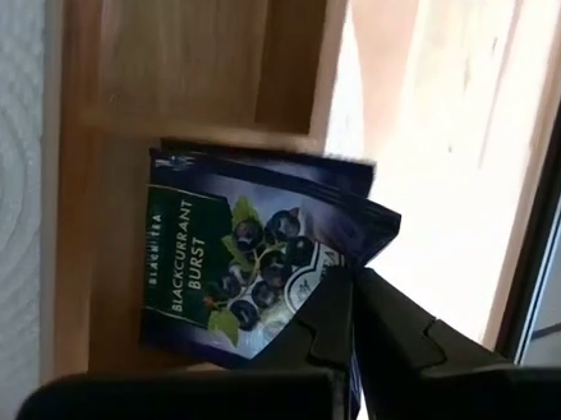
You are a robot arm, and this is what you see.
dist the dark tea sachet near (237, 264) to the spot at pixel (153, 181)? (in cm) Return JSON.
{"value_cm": 3.7}

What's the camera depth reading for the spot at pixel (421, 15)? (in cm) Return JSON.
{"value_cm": 21.6}

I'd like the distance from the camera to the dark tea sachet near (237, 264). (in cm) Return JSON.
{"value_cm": 12.9}

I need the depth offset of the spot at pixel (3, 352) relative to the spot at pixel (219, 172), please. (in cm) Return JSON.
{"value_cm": 2.3}

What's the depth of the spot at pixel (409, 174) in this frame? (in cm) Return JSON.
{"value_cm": 24.2}

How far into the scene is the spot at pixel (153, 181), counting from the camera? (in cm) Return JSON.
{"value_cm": 13.4}

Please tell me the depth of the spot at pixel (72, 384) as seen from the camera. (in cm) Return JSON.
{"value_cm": 3.6}

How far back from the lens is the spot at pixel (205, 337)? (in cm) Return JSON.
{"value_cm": 13.7}

